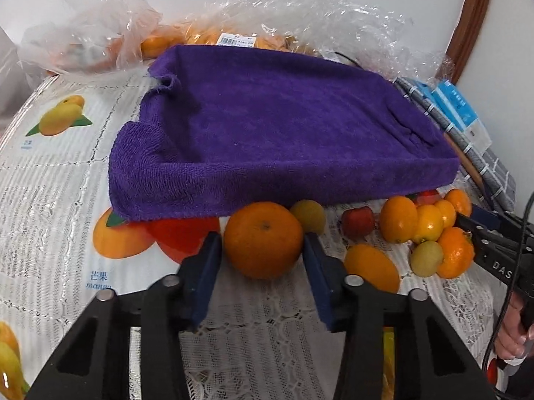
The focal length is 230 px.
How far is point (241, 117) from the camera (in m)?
0.203
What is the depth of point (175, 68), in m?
0.198
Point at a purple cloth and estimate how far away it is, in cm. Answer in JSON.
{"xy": [237, 127], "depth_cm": 19.3}
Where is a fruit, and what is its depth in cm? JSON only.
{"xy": [262, 234], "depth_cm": 10.5}
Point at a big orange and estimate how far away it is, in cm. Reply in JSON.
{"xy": [397, 222], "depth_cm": 13.7}
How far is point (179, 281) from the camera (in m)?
0.072
